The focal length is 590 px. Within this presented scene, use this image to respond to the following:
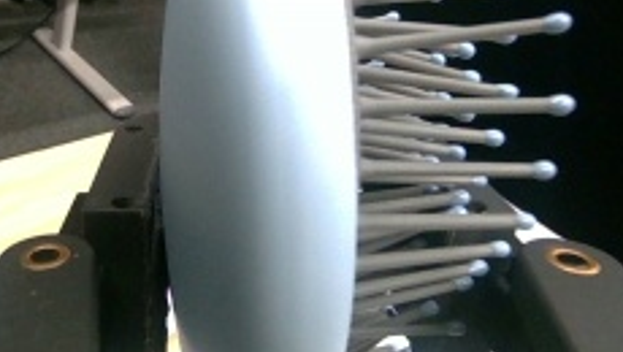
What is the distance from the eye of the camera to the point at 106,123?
155.1 centimetres

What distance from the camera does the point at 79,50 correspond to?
1.778 meters

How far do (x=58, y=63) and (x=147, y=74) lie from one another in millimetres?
278

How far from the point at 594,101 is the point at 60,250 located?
4.151ft

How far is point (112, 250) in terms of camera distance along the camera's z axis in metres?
0.076

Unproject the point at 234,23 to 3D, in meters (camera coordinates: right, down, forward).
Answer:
(-0.008, -0.016, 0.059)

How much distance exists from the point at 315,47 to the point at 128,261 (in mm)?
38

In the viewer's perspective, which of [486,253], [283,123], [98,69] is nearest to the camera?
[283,123]

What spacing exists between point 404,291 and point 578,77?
123.5 centimetres

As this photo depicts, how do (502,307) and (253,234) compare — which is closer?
(253,234)

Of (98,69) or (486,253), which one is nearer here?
(486,253)

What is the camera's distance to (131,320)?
7.7 cm

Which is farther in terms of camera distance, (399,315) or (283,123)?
(399,315)

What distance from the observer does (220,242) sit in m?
0.064

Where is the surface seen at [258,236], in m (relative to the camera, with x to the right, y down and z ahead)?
(-0.006, 0.006, 0.062)

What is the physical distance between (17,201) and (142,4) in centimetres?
200.8

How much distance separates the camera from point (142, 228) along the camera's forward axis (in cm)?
7.6

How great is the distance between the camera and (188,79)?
0.208 ft

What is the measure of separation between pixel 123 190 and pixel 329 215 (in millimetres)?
33

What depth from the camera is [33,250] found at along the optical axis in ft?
0.229

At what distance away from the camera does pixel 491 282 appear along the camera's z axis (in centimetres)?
8.5

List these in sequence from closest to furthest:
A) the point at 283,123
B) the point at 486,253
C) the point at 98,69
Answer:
the point at 283,123
the point at 486,253
the point at 98,69

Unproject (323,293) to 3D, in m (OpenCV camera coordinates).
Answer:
(0.001, 0.012, 0.065)
